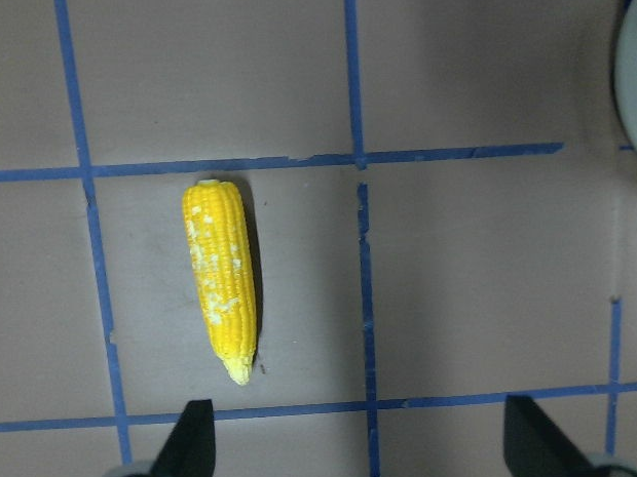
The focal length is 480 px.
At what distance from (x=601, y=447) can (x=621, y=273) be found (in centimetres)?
17.2

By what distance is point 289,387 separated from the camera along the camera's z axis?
442mm

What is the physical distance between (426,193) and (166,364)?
28.2cm

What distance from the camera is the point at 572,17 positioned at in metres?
0.373

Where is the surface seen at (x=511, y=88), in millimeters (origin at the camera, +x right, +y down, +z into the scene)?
(157, -122, 385)

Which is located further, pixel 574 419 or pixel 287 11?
pixel 574 419

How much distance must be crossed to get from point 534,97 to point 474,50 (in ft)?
0.207

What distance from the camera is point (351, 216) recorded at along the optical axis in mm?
409

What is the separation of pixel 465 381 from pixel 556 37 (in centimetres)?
30.3

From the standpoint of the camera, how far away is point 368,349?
1.422 ft

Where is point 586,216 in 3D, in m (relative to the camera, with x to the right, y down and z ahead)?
(0.229, -0.018, 0.405)

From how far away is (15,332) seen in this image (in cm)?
43.4

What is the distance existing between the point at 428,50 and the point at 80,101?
0.944 feet

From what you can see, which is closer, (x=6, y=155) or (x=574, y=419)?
(x=6, y=155)

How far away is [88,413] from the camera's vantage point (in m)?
0.450

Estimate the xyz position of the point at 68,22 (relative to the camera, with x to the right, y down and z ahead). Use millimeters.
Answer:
(-201, -174, 379)

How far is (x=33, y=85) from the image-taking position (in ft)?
1.278

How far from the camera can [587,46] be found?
37.7 cm

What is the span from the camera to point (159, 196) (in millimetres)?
408

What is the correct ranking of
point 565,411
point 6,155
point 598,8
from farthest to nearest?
point 565,411 > point 6,155 > point 598,8

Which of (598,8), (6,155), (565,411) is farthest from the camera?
(565,411)

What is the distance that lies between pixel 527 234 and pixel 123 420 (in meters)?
0.407

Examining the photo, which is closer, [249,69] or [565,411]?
[249,69]
